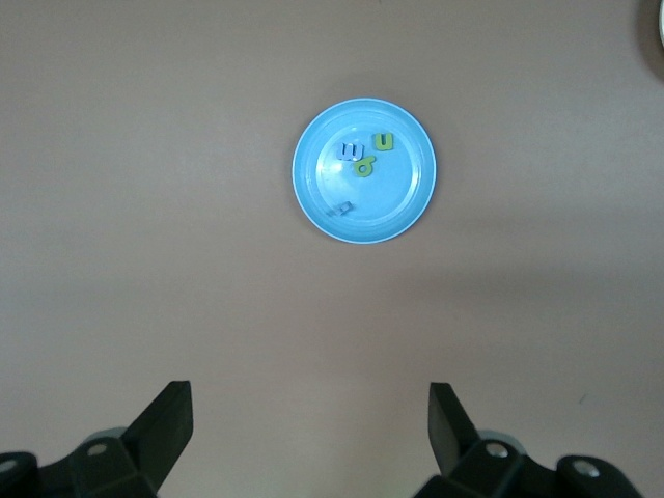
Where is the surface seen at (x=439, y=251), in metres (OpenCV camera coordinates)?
(0.153, -0.003, 0.593)

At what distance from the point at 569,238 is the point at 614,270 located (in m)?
0.083

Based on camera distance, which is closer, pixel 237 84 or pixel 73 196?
pixel 237 84

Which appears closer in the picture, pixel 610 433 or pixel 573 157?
pixel 573 157

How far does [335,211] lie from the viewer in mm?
587

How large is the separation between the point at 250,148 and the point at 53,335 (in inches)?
18.03

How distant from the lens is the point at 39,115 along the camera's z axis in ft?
1.980

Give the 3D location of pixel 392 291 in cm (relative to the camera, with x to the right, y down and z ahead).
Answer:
(8.7, 5.7, 60.9)

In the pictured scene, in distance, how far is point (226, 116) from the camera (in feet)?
1.914

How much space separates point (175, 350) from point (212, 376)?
0.238 feet

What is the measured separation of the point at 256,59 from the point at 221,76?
56 millimetres

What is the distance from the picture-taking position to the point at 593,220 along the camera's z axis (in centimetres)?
56.9

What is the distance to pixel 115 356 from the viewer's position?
663mm

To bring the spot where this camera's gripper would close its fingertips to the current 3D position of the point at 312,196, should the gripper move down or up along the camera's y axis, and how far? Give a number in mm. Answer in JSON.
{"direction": "up", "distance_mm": 144}

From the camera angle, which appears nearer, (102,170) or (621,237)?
(621,237)

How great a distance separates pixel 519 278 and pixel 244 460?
536mm

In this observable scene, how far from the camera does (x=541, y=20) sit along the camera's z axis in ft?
1.741

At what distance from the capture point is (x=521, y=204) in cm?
57.3

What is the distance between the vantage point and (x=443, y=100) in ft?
1.827

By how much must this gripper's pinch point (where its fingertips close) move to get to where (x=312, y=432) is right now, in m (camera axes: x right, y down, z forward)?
(-0.027, 0.232, 0.495)

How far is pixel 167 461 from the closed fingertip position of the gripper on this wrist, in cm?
5.7

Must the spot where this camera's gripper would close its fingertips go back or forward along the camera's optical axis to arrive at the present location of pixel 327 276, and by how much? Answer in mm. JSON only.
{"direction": "forward", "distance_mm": 448}

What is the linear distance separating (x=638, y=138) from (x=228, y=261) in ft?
1.999

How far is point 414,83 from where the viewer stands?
1.825 feet

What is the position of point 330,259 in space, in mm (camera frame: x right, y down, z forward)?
(-7, 10, 608)
